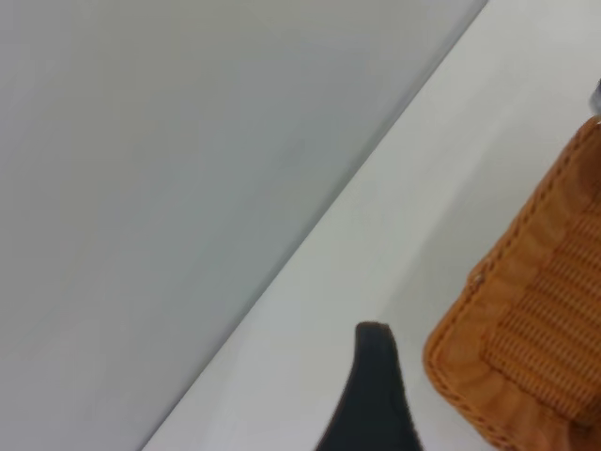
[request] The spot at pixel (495, 17) vs the spot at pixel (240, 74): is the first one nearer the camera? True or false?
[reply] False
[request] Okay, the spot at pixel (580, 51) versus the spot at pixel (259, 58): which one's closer to the camera? Answer in a sentence.
[reply] Comparing the spot at pixel (580, 51) with the spot at pixel (259, 58), the nearer to the camera is the spot at pixel (259, 58).
[request] How far do you reckon the spot at pixel (247, 412) is from the spot at pixel (495, 17)? Answer in a sentence.
[reply] The distance separating the spot at pixel (247, 412) and the spot at pixel (495, 17) is roughly 59.4 centimetres.
[request] how far away is the spot at pixel (501, 38) from the camera in this shot
Answer in a sentence.
[reply] Relative to the camera, the spot at pixel (501, 38) sits at a depth of 72.5 centimetres.
